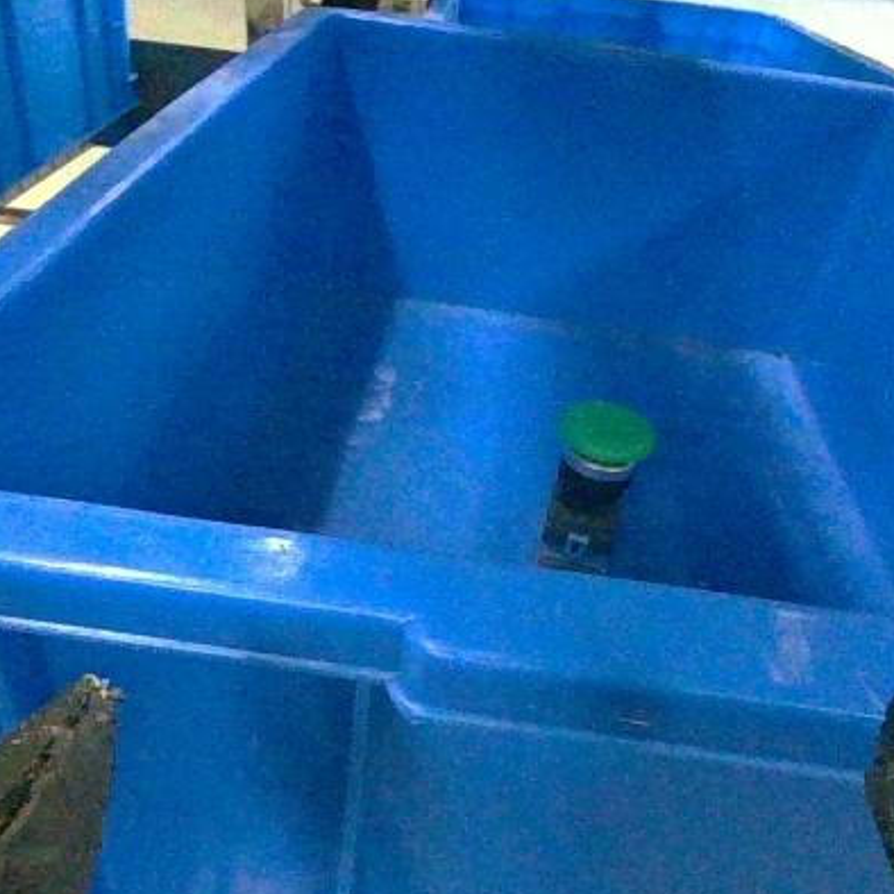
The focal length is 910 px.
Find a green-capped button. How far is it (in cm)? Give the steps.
Location: (602, 436)
Endpoints: (561, 434), (654, 434)
Size in pixels = 654 − 561 = 93 px
Physical size ≈ 3.8 cm
Depth = focal length × physical size ÷ size in pixels = 910 × 3.8 ÷ 93 = 37.2 cm
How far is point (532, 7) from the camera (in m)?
0.881
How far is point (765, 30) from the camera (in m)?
0.875
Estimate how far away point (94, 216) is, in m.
0.246
